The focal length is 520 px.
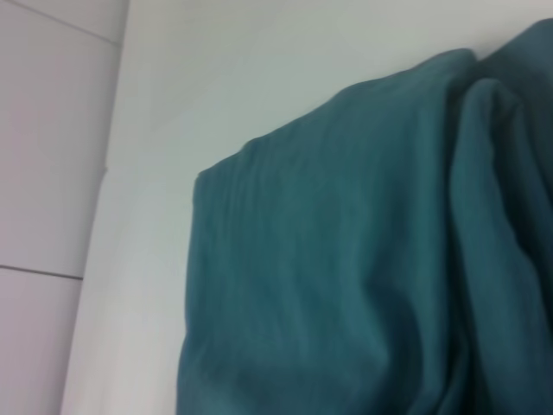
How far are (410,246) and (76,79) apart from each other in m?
0.713

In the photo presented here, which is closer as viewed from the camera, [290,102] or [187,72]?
[290,102]

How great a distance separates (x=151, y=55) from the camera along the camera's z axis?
2.288 feet

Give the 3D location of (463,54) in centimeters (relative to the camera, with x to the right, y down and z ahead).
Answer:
(8.5, -7.2, 24.5)

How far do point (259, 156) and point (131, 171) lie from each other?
1.096 feet

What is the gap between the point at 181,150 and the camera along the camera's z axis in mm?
531

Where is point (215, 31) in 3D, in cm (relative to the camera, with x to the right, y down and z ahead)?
(-6.5, -17.7, 52.4)

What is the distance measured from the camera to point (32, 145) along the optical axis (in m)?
0.750

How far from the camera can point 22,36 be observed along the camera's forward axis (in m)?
0.768

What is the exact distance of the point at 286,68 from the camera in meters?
0.386

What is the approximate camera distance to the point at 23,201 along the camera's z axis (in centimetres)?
73.1

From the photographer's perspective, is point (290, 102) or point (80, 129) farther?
point (80, 129)

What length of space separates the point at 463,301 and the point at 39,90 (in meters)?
0.732

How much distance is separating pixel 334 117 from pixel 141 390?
32.1 cm

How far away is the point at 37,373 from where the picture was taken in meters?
0.704

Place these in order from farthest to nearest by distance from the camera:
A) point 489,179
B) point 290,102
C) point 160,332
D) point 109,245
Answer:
point 109,245 > point 160,332 > point 290,102 > point 489,179

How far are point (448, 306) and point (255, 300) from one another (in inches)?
5.93

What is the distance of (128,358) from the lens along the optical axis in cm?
52.8

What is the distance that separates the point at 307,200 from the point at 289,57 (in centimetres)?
13.0

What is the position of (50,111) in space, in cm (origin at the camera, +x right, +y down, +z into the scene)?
(-33.8, -14.4, 77.4)

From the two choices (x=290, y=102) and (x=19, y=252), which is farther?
(x=19, y=252)

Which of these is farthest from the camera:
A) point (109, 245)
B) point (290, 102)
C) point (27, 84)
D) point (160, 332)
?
point (27, 84)

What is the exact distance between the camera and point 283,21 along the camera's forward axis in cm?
40.7
